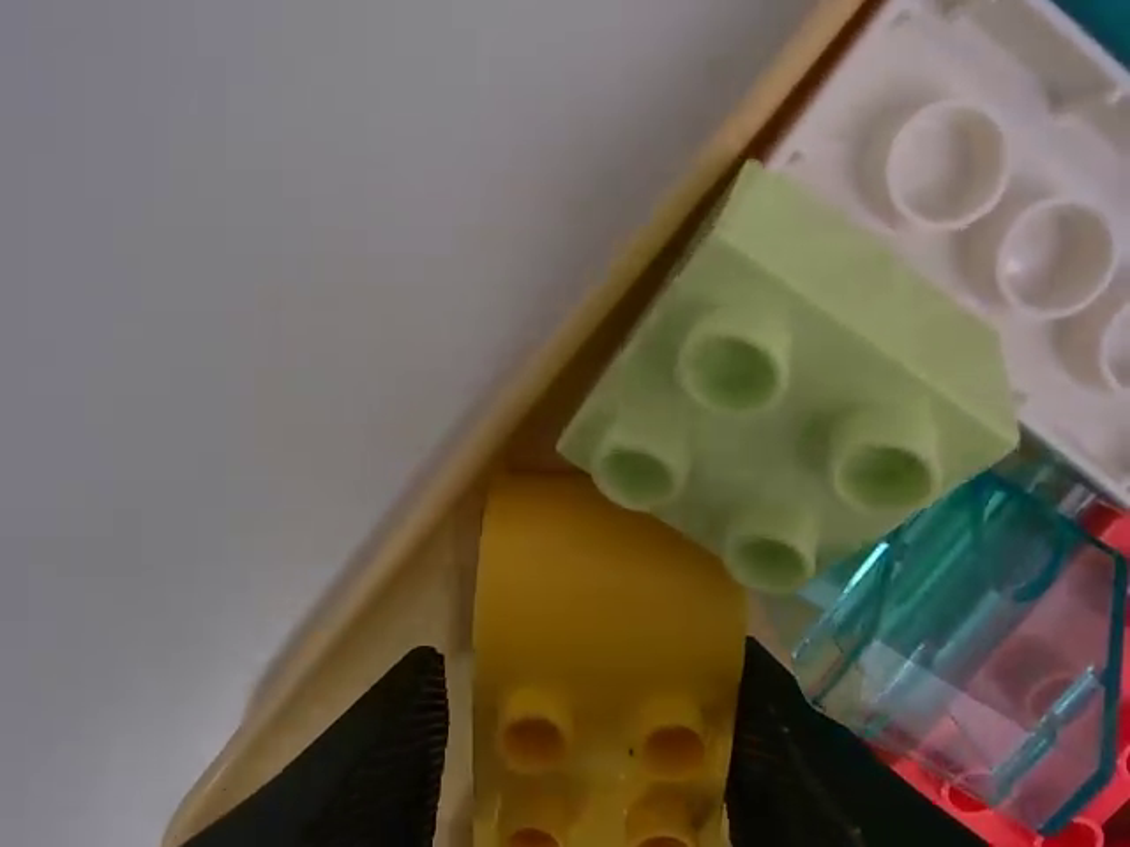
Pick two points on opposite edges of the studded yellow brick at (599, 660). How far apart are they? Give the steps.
True size ≈ 3.2 cm
Edge pixels: (474, 660), (742, 660)
Size in the image = 742 − 474 = 268 px
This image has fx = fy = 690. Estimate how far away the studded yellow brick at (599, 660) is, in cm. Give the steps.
Distance = focal length × true size / size in the image = 690 × 3.2 / 268 = 8.2 cm
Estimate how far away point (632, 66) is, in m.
0.088
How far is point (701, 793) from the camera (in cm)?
8.3
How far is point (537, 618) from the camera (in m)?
0.081
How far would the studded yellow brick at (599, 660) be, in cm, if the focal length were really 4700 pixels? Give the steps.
Distance = focal length × true size / size in the image = 4700 × 3.2 / 268 = 56.1 cm
